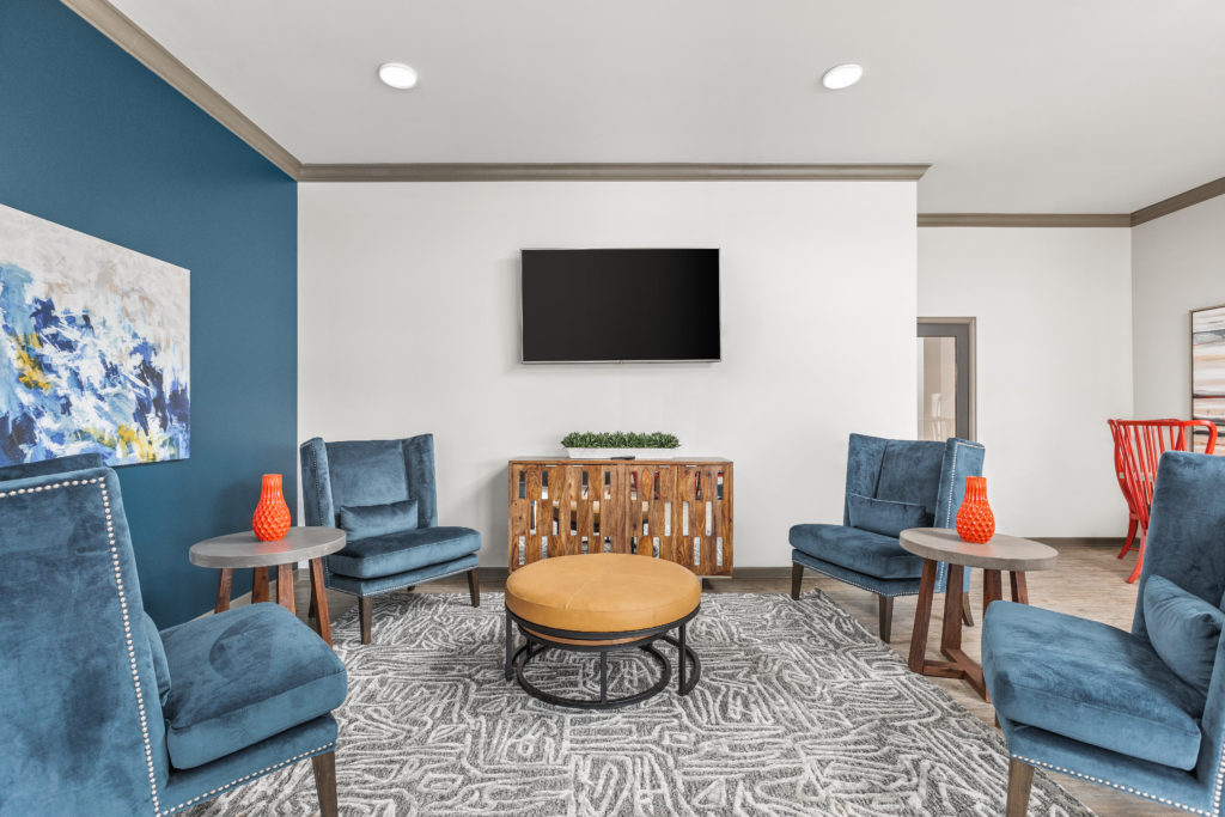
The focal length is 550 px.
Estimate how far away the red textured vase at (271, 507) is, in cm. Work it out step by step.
Edge pixels: (271, 473), (271, 541)
Actual size ≈ 28.7 cm
Size in the image = 541 - 473 = 68 px
Distance from the camera = focal length * actual size / size in the image = 550 * 28.7 / 68 = 232.1 cm
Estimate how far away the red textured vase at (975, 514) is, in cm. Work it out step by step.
Edge pixels: (975, 476), (975, 543)
Actual size ≈ 27.3 cm
Size in the image = 543 - 476 = 67 px
Distance from the camera = focal length * actual size / size in the image = 550 * 27.3 / 67 = 224.1 cm
